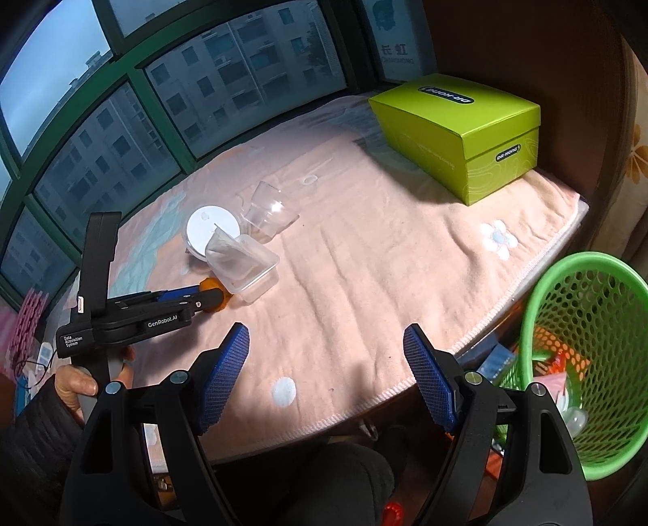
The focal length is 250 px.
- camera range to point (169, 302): 168 millimetres
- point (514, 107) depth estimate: 167 millimetres
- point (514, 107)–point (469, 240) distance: 162 millimetres
